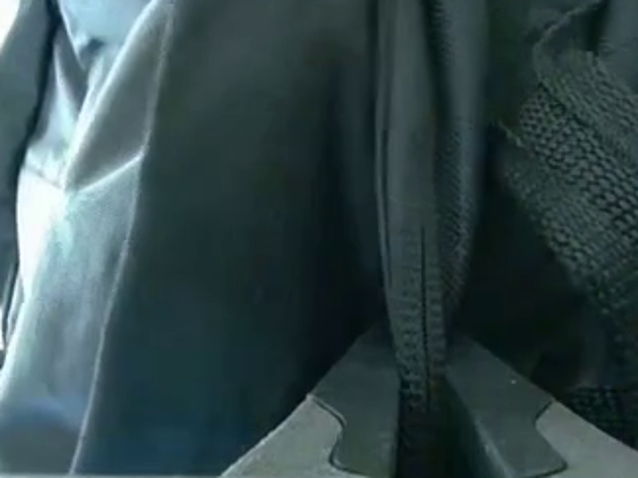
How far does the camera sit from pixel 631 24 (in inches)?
4.75

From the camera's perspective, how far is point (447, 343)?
0.09 meters

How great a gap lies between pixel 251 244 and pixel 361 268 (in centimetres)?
1.9

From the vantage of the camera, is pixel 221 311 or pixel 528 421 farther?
pixel 221 311

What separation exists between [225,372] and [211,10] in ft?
0.20

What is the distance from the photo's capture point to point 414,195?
0.10m

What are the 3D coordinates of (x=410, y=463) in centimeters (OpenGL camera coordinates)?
(1.2, -2.9, -8.3)

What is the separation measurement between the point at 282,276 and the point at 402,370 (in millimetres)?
31

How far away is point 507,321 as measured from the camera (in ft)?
0.35

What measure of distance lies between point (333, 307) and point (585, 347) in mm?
42

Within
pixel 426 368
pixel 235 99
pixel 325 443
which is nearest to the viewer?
pixel 325 443

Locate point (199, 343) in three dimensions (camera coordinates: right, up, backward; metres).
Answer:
(-0.019, -0.017, -0.105)

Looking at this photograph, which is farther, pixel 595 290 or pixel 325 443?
pixel 595 290

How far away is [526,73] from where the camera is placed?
0.11 meters

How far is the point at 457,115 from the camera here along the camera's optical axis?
0.10 meters

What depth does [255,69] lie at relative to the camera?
0.354ft

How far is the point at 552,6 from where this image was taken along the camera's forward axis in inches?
4.77

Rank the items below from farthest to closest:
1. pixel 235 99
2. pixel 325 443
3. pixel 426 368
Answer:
pixel 235 99, pixel 426 368, pixel 325 443

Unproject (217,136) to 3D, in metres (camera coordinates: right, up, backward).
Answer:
(-0.017, 0.017, -0.106)

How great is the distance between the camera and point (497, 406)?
0.238 ft

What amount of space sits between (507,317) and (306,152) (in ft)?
0.14

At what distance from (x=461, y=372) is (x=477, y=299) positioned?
1.11 inches
